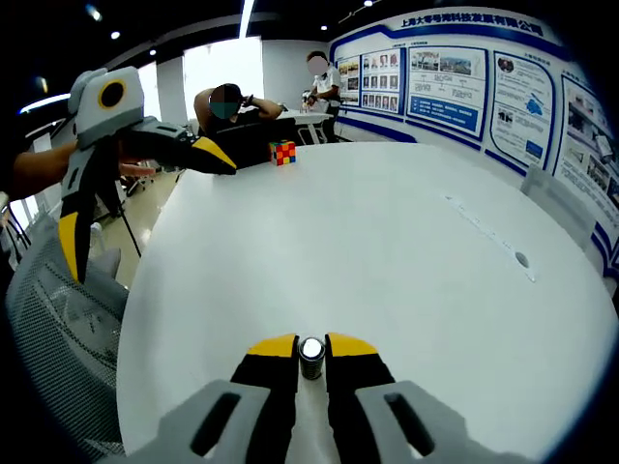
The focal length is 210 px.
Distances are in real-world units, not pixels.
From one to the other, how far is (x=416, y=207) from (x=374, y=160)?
10.40 inches

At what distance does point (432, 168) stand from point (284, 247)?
1.741 feet

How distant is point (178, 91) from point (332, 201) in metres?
4.83

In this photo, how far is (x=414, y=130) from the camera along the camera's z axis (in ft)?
7.16

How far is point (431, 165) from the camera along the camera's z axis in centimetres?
54.0

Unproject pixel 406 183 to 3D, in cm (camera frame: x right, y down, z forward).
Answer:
(21.2, -12.6, 41.4)

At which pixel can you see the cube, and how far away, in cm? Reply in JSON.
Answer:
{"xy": [281, 153], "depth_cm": 49.0}

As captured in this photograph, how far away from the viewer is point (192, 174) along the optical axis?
0.52 m

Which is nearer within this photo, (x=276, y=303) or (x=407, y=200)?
(x=276, y=303)

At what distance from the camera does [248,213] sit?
323 millimetres

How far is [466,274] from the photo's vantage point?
0.674ft

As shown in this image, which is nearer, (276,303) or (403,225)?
(276,303)

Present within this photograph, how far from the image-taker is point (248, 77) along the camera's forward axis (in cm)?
314.9

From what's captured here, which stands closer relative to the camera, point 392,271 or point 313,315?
point 313,315

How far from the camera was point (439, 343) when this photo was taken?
144 mm

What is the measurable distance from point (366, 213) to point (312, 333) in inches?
8.32

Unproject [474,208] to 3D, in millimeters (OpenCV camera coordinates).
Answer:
(351, -67, 338)

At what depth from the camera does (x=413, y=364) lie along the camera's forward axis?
5.25 inches
